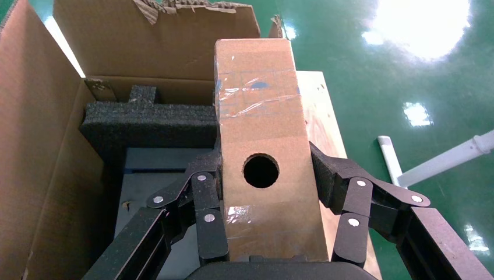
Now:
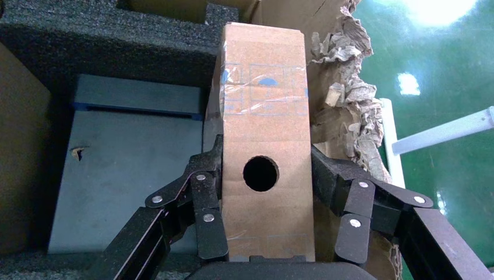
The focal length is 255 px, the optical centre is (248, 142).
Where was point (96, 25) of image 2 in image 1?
[142, 116]
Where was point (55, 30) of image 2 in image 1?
[117, 123]
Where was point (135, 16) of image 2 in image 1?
[166, 107]
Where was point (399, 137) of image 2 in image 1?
[404, 171]
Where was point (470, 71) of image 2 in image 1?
[462, 102]
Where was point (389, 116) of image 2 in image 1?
[391, 152]
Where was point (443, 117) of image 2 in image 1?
[445, 147]
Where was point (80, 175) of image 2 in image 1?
[128, 221]
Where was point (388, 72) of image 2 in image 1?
[383, 111]
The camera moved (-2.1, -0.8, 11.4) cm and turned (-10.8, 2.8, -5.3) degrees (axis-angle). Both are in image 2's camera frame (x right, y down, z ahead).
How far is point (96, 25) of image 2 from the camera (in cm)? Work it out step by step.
Same point in image 1: (142, 116)
Lens distortion: small
Corrected for the turn = (142, 116) rotated by (10.8, -2.8, 5.3) degrees = (128, 54)
Disparity in x = 128 - 96 = 32 px
Pixels from centre = 128 - 248 = -120 px
Depth = (focal length * move right - pixels from centre * move ahead) / disparity = (255 * (-2.1) - (-120) * 11.4) / 32 = (-535.5 - (-1368)) / 32 = 832.5 / 32 = 26.0 cm
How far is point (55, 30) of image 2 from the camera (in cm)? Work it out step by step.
Same point in image 1: (117, 123)
Lens distortion: small
Corrected for the turn = (117, 123) rotated by (10.8, -2.8, 5.3) degrees = (100, 59)
Disparity in x = 100 - 55 = 45 px
Pixels from centre = 100 - 248 = -148 px
Depth = (focal length * move right - pixels from centre * move ahead) / disparity = (255 * (-2.1) - (-148) * 11.4) / 45 = (-535.5 - (-1687.2)) / 45 = 1151.7 / 45 = 25.6 cm
